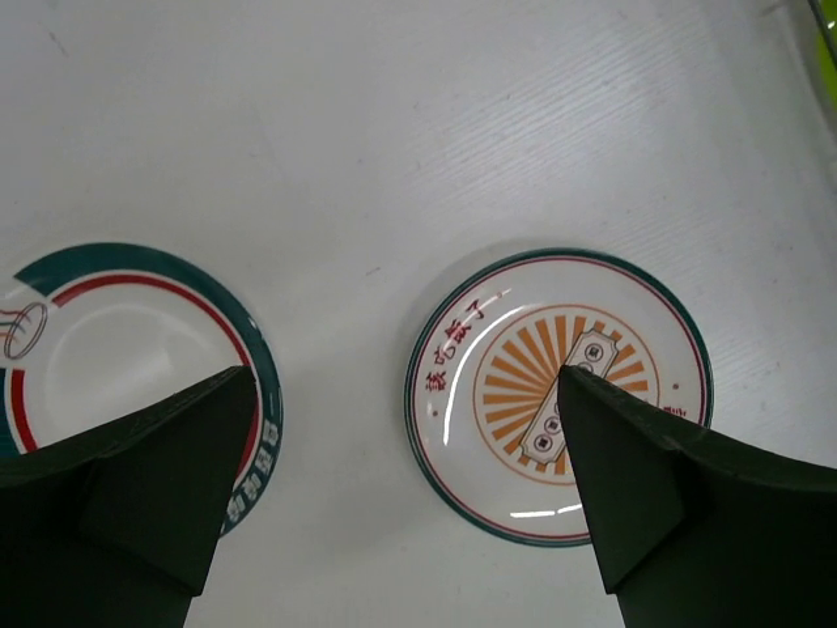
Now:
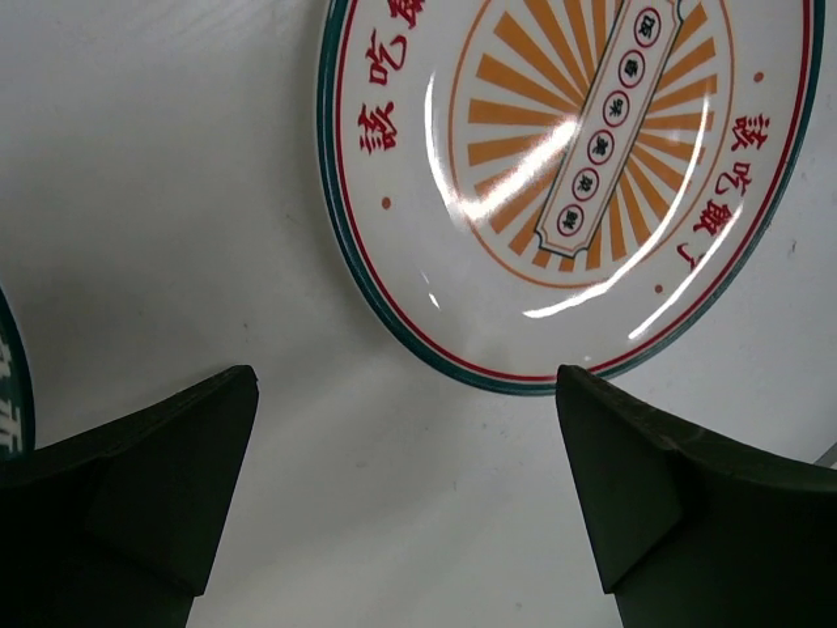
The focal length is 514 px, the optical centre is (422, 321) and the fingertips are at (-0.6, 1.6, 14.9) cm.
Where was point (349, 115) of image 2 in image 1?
[422, 374]
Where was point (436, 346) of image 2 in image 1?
[445, 486]
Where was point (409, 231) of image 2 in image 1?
[446, 428]
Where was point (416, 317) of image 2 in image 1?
[439, 469]
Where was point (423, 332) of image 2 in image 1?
[440, 478]
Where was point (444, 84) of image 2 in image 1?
[473, 366]
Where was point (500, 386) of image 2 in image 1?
[492, 529]
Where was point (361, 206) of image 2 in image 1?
[421, 412]
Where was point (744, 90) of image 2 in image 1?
[667, 393]
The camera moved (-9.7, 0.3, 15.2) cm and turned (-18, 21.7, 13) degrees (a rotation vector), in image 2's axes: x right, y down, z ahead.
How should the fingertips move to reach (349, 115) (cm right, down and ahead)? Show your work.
Match in image 1: (422, 374)
Lens distortion: small
With the camera's turn undone = (422, 374) rotated by (18, -21.7, -13) degrees = (210, 230)
Shift in x = 210 - 349 = -139 px
Pixels from centre = 210 - 422 = -212 px
Depth = (focal length × move right - pixels from centre × move ahead) / shift = (514 × (-9.7) - (-212) × 15.2) / (-139) = (-4985.8 - (-3222.4)) / (-139) = -1763.4 / (-139) = 12.7 cm
Right of the camera = (x - centre x) × depth / focal length = (349 - 422) × 12.7 / 514 = -1.8 cm
Down from the camera = (y - centre y) × depth / focal length = (115 - 321) × 12.7 / 514 = -5.1 cm
From the fingertips = (right, down, depth) - fingertips = (-1.8, -5.1, 12.7) - (-0.6, 1.6, 14.9) = (-1.2, -6.7, -2.2) cm
Is that point where the fingertips would close? no
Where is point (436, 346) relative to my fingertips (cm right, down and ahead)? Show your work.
Match in image 1: (445, 486)
Lens distortion: small
With the camera's turn undone = (445, 486) rotated by (18, -21.7, -13) degrees = (267, 335)
Shift in x = 267 - 436 = -169 px
Pixels from centre = 267 - 422 = -155 px
Depth = (focal length × move right - pixels from centre × move ahead) / shift = (514 × (-9.7) - (-155) × 15.2) / (-169) = (-4985.8 - (-2356)) / (-169) = -2629.8 / (-169) = 15.6 cm
Right of the camera = (x - centre x) × depth / focal length = (436 - 422) × 15.6 / 514 = 0.4 cm
Down from the camera = (y - centre y) × depth / focal length = (346 - 321) × 15.6 / 514 = 0.8 cm
From the fingertips = (right, down, depth) - fingertips = (0.4, 0.8, 15.6) - (-0.6, 1.6, 14.9) = (1.0, -0.8, 0.7) cm
Is that point where the fingertips would close? maybe
